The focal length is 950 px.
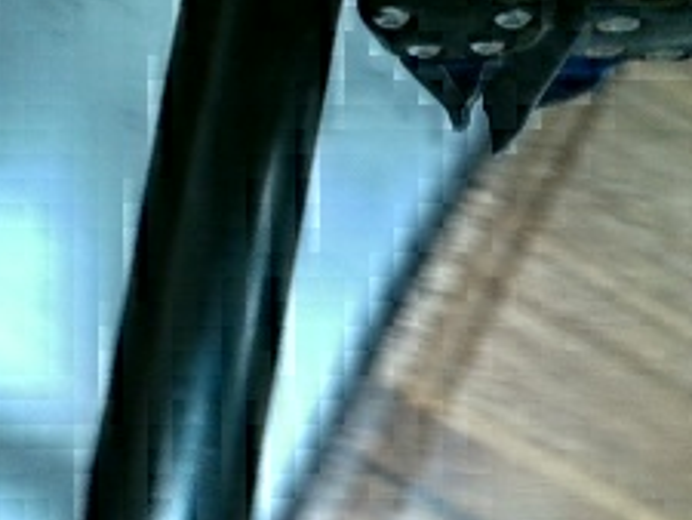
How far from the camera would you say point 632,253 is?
208 millimetres

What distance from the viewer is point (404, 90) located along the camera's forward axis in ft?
0.670

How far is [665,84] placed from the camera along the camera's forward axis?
0.217m

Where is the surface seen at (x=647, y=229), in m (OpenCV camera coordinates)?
(0.065, -0.007, 0.210)

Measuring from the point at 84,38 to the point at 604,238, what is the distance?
11.6 centimetres

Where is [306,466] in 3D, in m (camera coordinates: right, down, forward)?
(-0.008, 0.041, 0.187)

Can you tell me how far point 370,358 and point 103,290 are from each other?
55mm

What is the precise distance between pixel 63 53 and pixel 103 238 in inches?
1.49

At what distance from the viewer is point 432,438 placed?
0.193 m

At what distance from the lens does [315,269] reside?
7.66 inches

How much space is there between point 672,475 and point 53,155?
0.143 meters

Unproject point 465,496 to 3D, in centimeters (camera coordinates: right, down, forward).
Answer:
(2.4, 4.8, 19.2)

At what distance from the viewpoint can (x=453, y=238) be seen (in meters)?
0.201

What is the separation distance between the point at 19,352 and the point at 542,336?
106mm

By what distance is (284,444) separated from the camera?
18.7 centimetres

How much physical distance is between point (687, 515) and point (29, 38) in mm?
166

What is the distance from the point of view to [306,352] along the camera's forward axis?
0.628 feet

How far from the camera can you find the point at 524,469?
0.195 m
